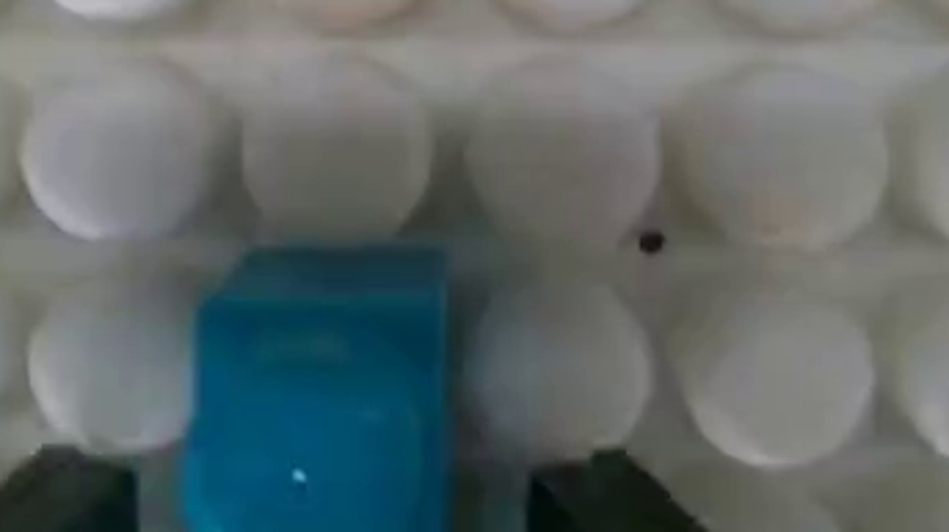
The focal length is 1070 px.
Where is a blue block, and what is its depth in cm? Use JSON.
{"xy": [315, 453], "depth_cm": 11.5}
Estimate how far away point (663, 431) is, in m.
0.162
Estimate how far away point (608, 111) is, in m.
0.147
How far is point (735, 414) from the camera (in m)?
0.154
